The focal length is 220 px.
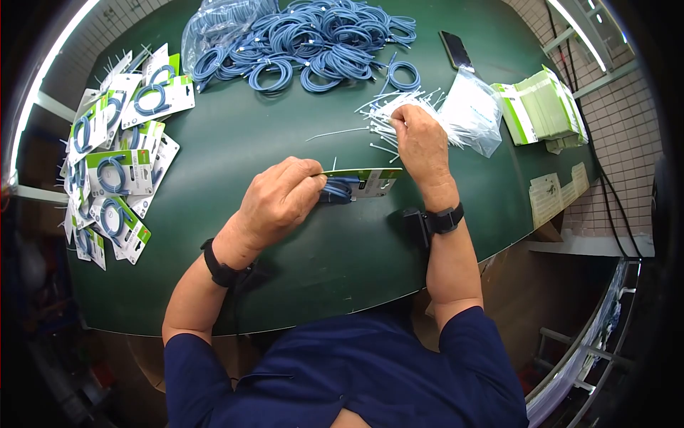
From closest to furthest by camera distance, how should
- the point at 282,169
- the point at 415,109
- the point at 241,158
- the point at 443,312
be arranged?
the point at 282,169, the point at 415,109, the point at 443,312, the point at 241,158

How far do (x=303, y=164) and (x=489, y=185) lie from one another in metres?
0.41

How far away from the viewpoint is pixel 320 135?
0.37 m

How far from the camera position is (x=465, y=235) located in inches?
11.88

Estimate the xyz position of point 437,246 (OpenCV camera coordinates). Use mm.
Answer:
(165, 57, 322)

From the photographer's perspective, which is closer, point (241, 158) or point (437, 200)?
point (437, 200)

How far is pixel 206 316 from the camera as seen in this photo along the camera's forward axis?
0.28m

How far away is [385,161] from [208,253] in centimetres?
32.8

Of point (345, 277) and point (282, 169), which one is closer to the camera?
point (282, 169)

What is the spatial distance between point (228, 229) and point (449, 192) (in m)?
0.31

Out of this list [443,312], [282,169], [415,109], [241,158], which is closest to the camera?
[282,169]

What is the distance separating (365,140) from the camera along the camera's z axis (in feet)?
1.25

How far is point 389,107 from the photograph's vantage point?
0.39 metres

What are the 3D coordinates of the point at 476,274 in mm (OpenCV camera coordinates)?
(236, 105, 300)

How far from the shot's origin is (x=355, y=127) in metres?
0.38

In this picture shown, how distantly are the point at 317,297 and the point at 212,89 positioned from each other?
1.569 feet

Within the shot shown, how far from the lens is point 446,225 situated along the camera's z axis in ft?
0.99

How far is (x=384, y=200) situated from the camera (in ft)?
1.29

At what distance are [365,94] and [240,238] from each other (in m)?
0.36

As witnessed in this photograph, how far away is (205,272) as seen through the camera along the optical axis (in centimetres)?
25.5

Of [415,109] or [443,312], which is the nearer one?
[415,109]

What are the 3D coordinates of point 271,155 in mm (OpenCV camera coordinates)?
(-112, -99, 369)

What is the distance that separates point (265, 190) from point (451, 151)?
1.221 ft
